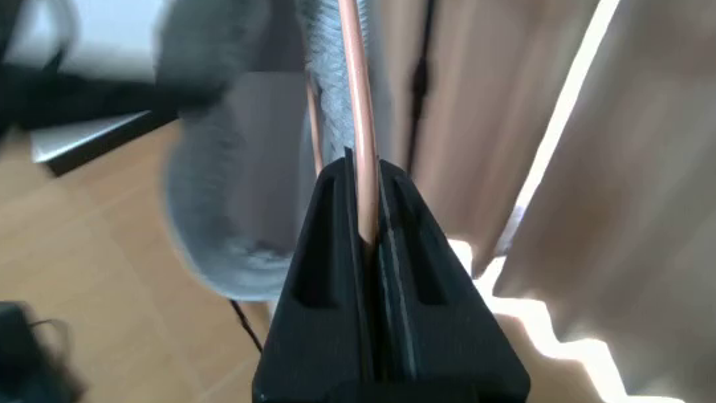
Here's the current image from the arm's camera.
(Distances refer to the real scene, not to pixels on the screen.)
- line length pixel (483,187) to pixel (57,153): 155 centimeters.
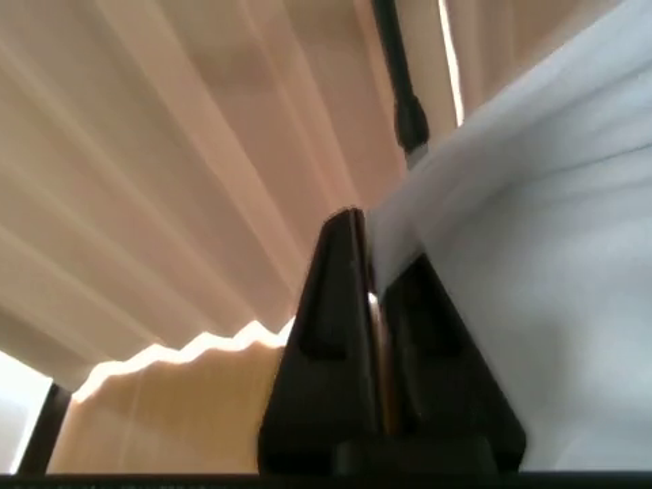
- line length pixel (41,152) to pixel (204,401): 81 centimeters.
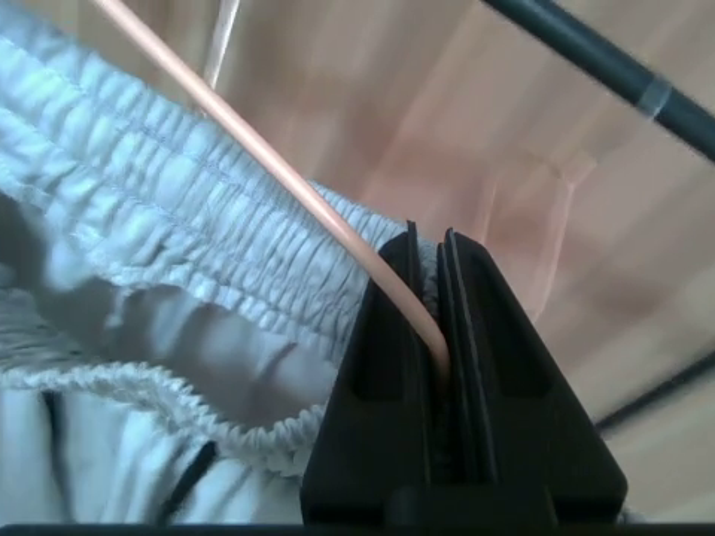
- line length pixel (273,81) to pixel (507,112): 33 centimeters.
